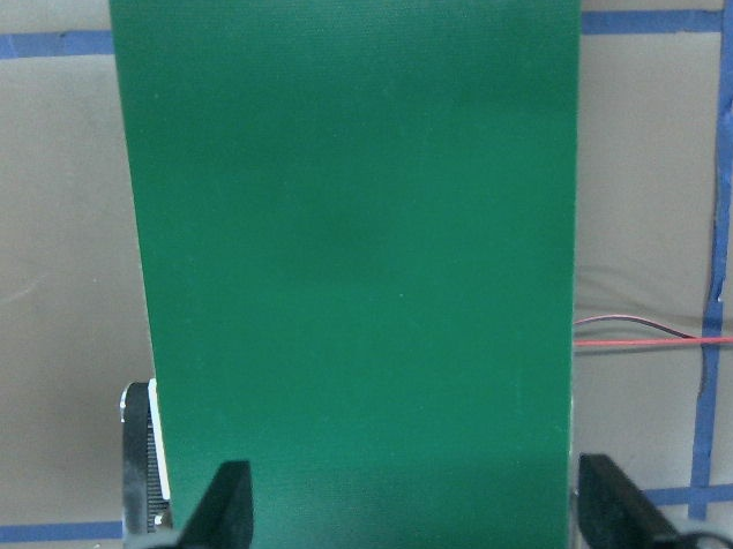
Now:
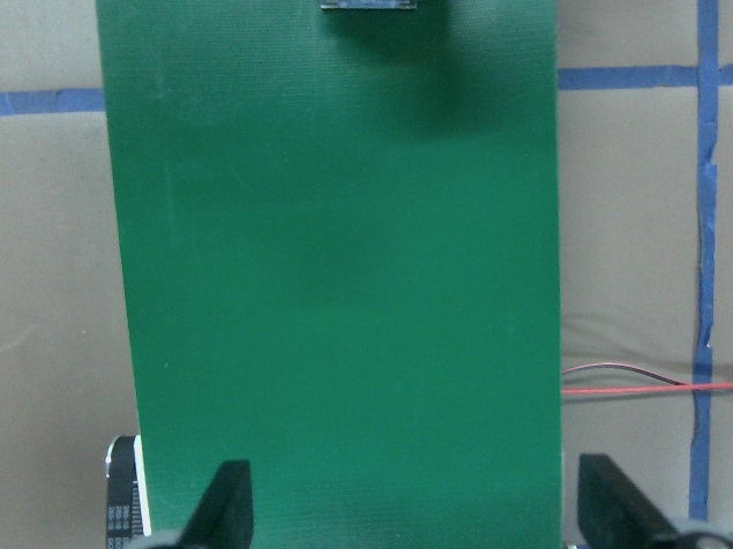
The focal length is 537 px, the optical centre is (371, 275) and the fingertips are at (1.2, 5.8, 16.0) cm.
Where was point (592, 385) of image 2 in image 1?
[601, 337]
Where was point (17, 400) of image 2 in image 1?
[29, 347]
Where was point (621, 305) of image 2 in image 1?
[633, 257]
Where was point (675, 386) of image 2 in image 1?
[684, 340]
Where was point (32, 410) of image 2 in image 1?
[45, 356]
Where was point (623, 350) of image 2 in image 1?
[633, 302]
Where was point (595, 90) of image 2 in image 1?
[614, 35]
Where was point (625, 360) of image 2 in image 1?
[634, 312]
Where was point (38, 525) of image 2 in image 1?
[54, 469]
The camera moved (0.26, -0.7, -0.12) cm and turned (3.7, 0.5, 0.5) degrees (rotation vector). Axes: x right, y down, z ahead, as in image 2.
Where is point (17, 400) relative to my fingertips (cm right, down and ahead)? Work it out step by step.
In image 1: (29, 347)
Lens distortion: small
Without the rotation = (29, 347) rotated by (-3.7, -0.5, -0.5) degrees = (19, 386)
Parallax in y = 386 − 400 = -14 px
Pixels from centre = 386 − 275 = 111 px
Depth = (focal length × move down − pixels from centre × move ahead) / parallax = (537 × (-0.7) − 111 × (-0.12)) / (-14) = (-375.9 − (-13.32)) / (-14) = -362.58 / (-14) = 25.9 cm
Right of the camera = (x − centre x) × depth / focal length = (17 − 371) × 25.9 / 537 = -17.1 cm
Down from the camera = (y − centre y) × depth / focal length = (400 − 275) × 25.9 / 537 = 6.0 cm
From the fingertips = (right, down, depth) − fingertips = (-17.1, 6.0, 25.9) − (1.2, 5.8, 16.0) = (-18.3, 0.2, 9.9) cm
Between the fingers? no
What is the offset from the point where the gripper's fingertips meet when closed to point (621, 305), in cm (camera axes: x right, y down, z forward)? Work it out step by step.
In image 1: (633, 257)
Lens distortion: small, but the point shifts too little to triangulate reliably
Depth ≈ 26.2 cm
Right of the camera = (x − centre x) × depth / focal length = (621 − 371) × 26.2 / 537 = 12.2 cm
Down from the camera = (y − centre y) × depth / focal length = (305 − 275) × 26.2 / 537 = 1.5 cm
From the fingertips = (right, down, depth) − fingertips = (12.2, 1.5, 26.2) − (1.2, 5.8, 16.0) = (11.0, -4.3, 10.2) cm
Between the fingers? no
